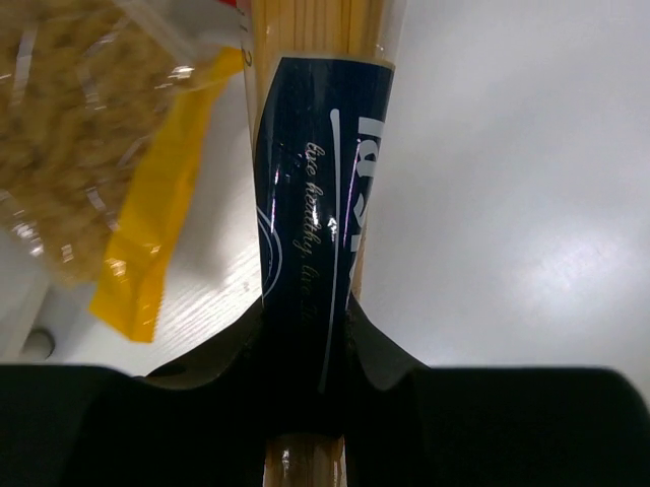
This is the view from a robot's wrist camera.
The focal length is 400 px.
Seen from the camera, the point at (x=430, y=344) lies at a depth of 30.6 centimeters.
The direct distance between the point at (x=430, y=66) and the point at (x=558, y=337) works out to 22.9 centimeters.
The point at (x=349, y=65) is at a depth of 9.1 centimeters.
